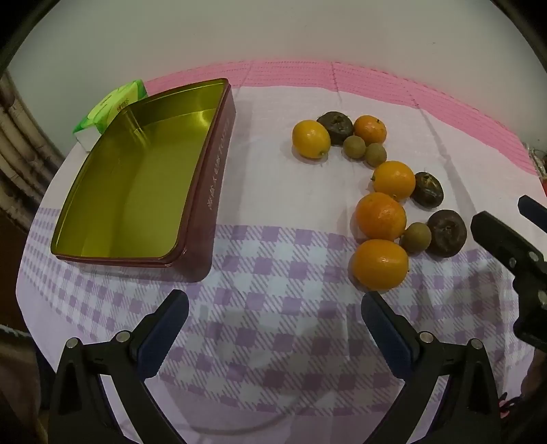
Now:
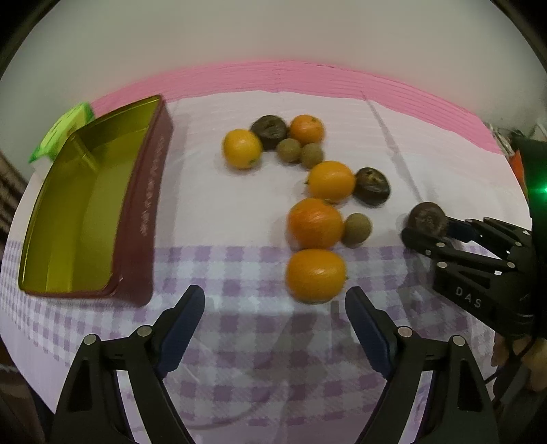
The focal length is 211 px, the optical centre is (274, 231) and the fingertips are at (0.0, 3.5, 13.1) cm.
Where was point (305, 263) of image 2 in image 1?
[374, 251]
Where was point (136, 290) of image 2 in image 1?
[193, 264]
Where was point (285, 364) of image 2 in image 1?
[341, 352]
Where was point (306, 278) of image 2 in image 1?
[378, 265]
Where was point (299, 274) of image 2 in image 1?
[369, 260]
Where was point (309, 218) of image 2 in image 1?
[380, 210]
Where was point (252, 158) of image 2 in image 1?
[322, 149]
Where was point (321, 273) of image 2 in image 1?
[388, 262]
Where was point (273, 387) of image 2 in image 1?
[325, 376]
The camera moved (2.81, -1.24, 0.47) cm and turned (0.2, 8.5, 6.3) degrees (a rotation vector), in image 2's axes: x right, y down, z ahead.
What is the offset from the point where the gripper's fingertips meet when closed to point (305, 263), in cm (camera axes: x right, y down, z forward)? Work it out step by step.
Match in image 1: (374, 251)
Lens distortion: too large to triangulate
Estimated depth: about 12.5 cm
Right of the camera = (x - centre x) * depth / focal length = (305 - 274) * 12.5 / 211 = 1.8 cm
Down from the camera = (y - centre y) * depth / focal length = (263 - 231) * 12.5 / 211 = 1.9 cm
Offset = (right, down, depth) - fingertips = (1.8, 1.9, 12.5) - (0.0, 3.5, 13.1) = (1.8, -1.6, -0.6) cm
Is that point where the fingertips would close? maybe
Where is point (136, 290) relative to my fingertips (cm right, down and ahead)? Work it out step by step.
Match in image 1: (193, 264)
Lens distortion: too large to triangulate
Estimated depth: about 12.4 cm
Right of the camera: about -9.9 cm
Down from the camera: about 4.3 cm
Offset = (right, down, depth) - fingertips = (-9.9, 4.3, 12.4) - (0.0, 3.5, 13.1) = (-9.9, 0.8, -0.7) cm
Is that point where the fingertips would close? no
